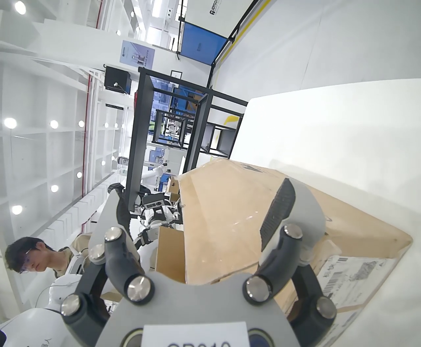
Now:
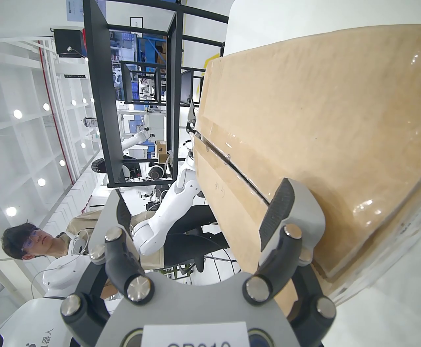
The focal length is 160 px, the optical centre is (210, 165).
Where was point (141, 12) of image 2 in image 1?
[181, 68]
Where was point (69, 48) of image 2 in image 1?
[115, 84]
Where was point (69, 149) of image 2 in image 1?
[89, 163]
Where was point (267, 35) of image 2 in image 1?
[270, 133]
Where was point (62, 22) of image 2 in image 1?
[115, 62]
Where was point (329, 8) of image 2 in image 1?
[312, 135]
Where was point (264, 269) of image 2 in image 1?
on the gripper
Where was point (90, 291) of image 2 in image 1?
on the gripper
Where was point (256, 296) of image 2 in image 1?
on the gripper
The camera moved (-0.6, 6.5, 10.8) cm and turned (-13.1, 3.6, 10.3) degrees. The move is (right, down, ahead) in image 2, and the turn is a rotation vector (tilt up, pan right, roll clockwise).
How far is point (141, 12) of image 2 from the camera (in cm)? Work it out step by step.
In image 1: (181, 68)
Lens distortion: too large to triangulate
Depth ≈ 244.7 cm
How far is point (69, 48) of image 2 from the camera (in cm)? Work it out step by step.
In image 1: (115, 84)
Lens distortion: too large to triangulate
Depth ≈ 233.5 cm
